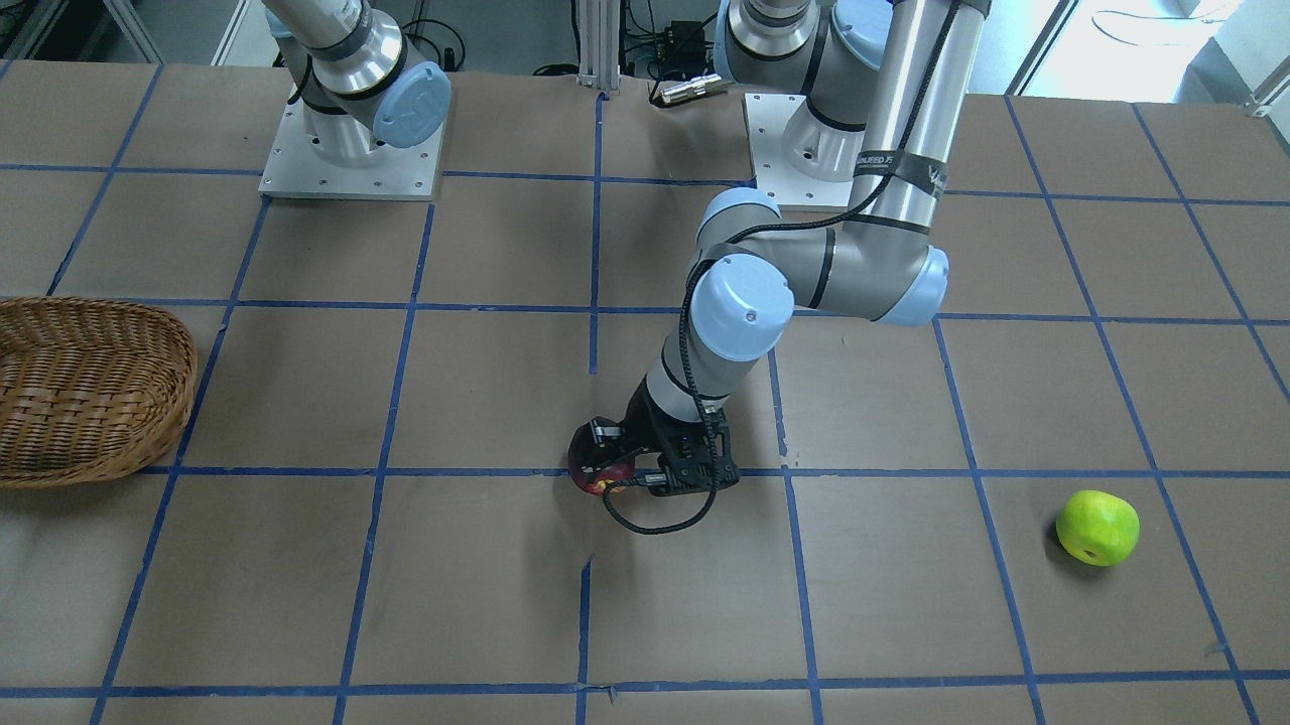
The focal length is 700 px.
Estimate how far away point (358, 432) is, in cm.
86.3
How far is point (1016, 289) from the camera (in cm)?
102.9
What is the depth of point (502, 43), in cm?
229.2
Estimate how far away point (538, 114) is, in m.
1.159
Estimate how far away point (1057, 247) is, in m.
1.064
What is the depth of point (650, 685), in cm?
73.8
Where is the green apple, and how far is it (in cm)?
(1099, 528), 77.4 cm
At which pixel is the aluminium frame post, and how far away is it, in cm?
(600, 20), 109.0 cm
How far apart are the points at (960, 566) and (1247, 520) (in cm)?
37.6
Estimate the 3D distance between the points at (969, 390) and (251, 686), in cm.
91.2
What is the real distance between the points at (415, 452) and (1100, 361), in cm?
91.9
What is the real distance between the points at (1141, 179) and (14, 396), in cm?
163.6
